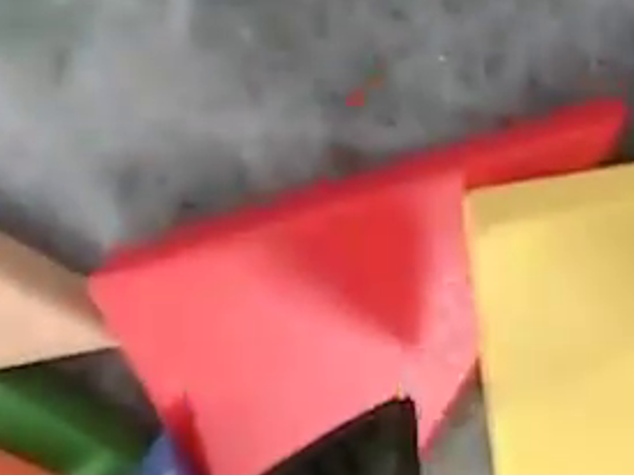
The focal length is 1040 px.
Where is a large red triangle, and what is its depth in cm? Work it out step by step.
Position in the image: (268, 323)
Edge pixels: (351, 178), (429, 436)
Size in pixels = √((429 − 351)² + (436 − 178)²) = 270 px
True size ≈ 3.7 cm
Depth = focal length × true size / size in pixels = 1040 × 3.7 / 270 = 14.3 cm
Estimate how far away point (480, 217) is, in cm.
12.0
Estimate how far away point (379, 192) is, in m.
0.128
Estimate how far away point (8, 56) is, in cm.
13.4
